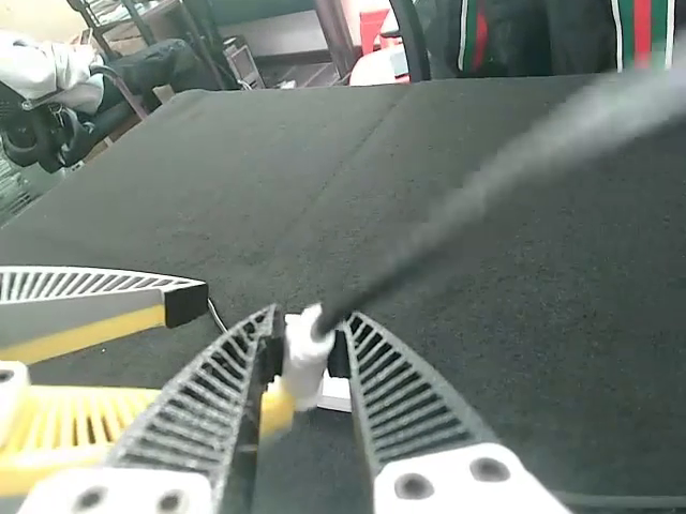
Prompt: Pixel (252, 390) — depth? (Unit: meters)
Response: about 0.101 m

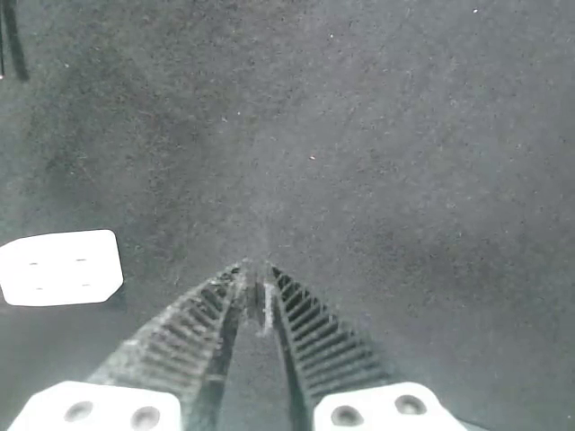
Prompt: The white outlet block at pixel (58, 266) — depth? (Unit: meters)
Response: about 0.201 m

